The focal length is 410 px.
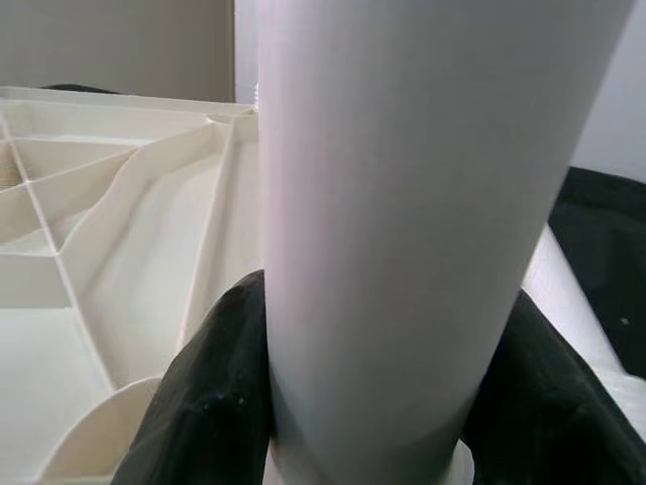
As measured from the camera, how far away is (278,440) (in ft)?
0.222

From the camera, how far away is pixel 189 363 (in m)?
0.060

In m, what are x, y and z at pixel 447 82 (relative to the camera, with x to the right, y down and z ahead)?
(0.014, -0.017, 0.044)

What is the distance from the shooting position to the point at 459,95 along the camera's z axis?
0.147ft

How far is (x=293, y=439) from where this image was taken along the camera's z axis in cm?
6.4

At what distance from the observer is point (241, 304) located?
6.9 cm

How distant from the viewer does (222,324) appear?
0.214 ft

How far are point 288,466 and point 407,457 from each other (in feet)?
0.068

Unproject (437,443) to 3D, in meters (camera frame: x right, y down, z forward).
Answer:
(0.018, 0.032, 0.062)

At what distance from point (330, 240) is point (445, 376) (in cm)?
2.5

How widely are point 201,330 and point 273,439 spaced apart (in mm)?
23

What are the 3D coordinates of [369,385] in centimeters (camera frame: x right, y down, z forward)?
(0.6, 2.0, 5.5)

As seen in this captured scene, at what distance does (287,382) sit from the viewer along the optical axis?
0.061 meters

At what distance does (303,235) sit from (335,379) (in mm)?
20

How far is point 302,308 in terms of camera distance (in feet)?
0.179

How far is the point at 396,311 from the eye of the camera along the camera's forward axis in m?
0.051

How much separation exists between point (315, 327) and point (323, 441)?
20 millimetres

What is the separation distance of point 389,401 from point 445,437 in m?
0.015
